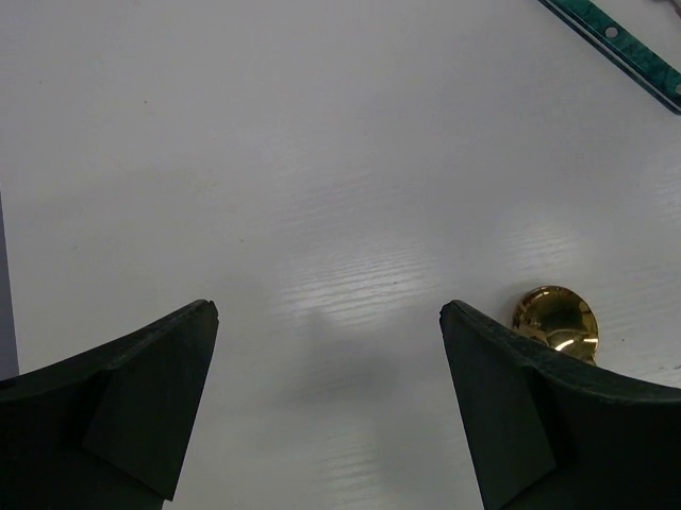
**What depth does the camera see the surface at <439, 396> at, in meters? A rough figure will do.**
about 0.22 m

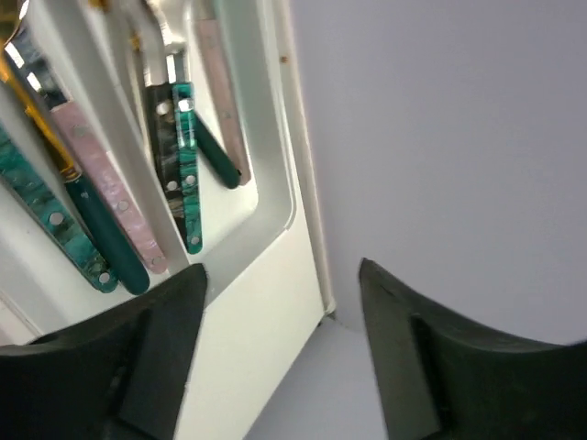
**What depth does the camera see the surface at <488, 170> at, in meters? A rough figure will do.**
about 0.28 m

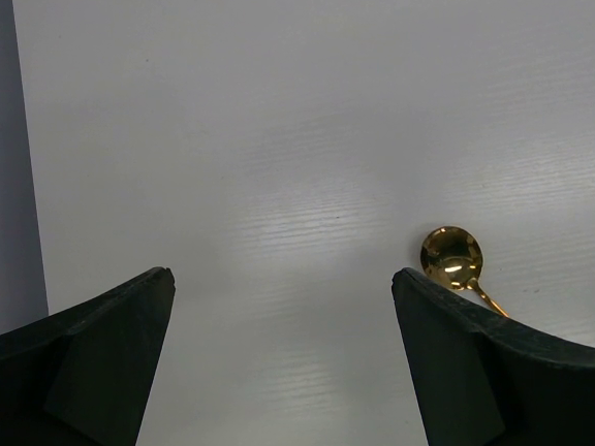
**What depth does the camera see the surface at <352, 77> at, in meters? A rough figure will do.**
about 0.29 m

